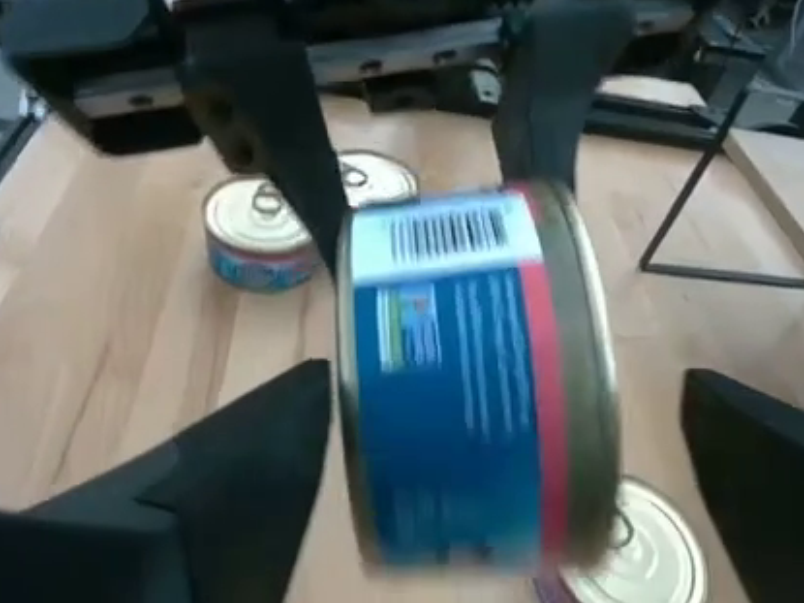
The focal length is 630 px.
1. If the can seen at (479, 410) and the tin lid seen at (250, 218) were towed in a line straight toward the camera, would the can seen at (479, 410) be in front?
yes
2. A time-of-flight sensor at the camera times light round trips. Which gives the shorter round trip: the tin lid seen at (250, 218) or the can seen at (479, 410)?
the can
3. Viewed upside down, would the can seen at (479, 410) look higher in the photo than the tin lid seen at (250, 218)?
yes
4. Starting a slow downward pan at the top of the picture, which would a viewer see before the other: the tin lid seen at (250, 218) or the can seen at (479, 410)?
the tin lid
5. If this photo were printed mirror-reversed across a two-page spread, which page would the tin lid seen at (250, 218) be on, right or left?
right
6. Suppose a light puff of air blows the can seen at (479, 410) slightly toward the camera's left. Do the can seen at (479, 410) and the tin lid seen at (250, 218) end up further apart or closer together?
closer together
